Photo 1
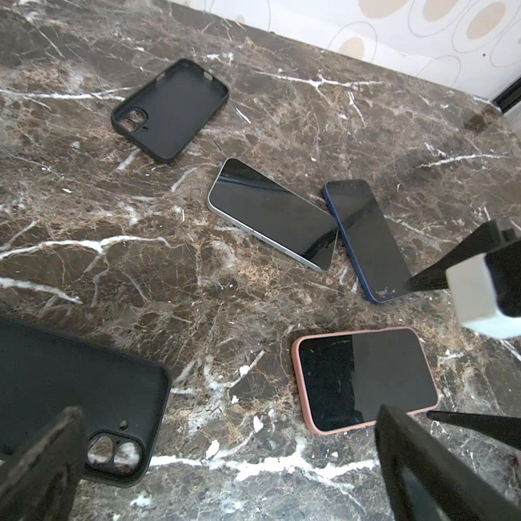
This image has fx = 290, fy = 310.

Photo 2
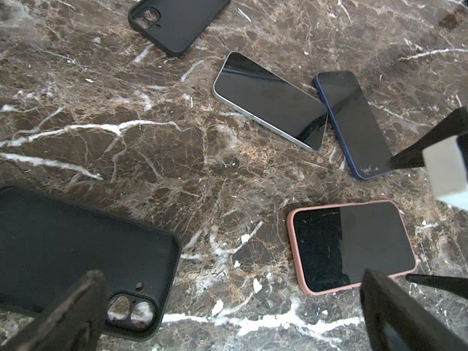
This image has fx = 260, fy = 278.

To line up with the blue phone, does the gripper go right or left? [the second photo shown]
Right

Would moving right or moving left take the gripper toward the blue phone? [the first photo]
Right

